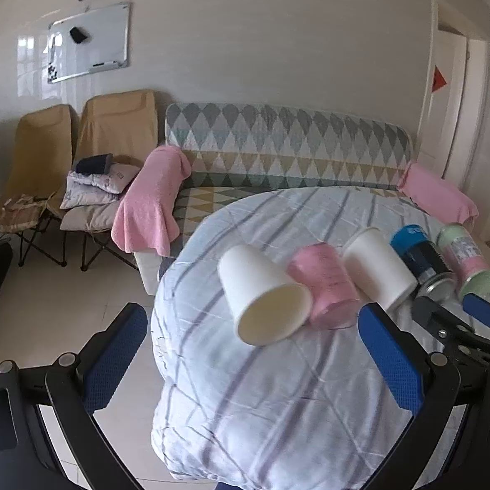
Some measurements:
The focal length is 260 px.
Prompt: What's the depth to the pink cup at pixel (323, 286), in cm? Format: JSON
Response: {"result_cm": 22.1}

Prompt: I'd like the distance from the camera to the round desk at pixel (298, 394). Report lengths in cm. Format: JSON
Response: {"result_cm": 17.7}

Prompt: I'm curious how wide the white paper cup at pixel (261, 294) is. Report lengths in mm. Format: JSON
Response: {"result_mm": 61}

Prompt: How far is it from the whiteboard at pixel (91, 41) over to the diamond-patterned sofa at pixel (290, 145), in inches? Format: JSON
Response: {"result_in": 53.2}

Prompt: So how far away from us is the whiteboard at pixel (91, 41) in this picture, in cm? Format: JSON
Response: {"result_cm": 94.8}

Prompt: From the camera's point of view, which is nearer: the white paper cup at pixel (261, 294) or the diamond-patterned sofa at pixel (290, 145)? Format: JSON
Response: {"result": "white paper cup"}

